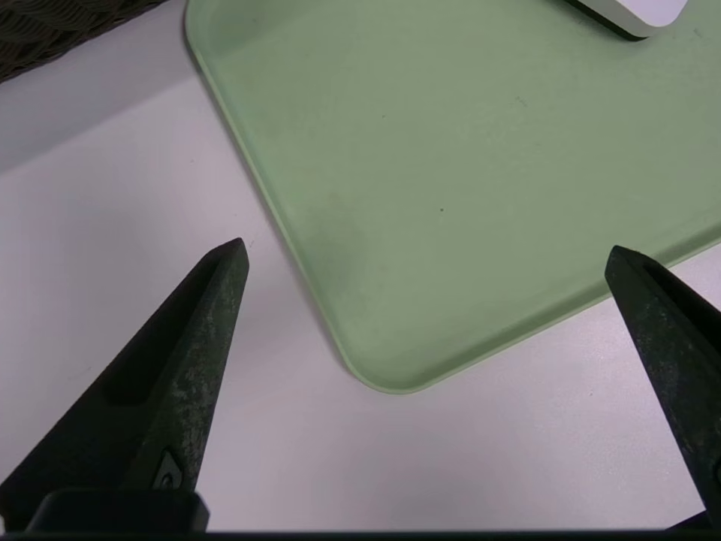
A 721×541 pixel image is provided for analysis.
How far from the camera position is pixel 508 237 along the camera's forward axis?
0.912ft

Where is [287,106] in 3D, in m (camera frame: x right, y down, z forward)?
(-0.043, -0.097, 0.288)

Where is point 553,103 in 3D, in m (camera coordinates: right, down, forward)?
(0.113, -0.098, 0.277)

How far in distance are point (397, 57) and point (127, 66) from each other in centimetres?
16.3

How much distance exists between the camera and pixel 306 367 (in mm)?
288

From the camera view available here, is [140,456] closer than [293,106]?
Yes

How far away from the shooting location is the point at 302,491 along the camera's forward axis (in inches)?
11.29

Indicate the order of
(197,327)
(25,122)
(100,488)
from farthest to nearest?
1. (25,122)
2. (197,327)
3. (100,488)

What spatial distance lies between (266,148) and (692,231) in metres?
0.254

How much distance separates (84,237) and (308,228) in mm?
136

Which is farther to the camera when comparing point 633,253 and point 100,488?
point 633,253

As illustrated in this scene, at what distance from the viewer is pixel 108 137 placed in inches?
11.77

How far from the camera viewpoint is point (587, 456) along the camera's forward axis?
27.5cm

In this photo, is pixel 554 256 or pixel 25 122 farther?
pixel 25 122

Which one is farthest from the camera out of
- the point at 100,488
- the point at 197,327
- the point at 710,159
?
the point at 710,159

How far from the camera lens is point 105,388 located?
0.255 feet

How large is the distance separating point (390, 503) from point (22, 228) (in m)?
0.276

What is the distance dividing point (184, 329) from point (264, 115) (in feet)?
0.738

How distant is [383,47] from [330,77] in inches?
1.39

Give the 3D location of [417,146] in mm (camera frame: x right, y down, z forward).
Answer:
(34, -72, 282)

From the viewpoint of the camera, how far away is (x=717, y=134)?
27.0 centimetres

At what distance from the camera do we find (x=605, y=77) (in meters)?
0.275

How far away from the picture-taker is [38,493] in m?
0.062
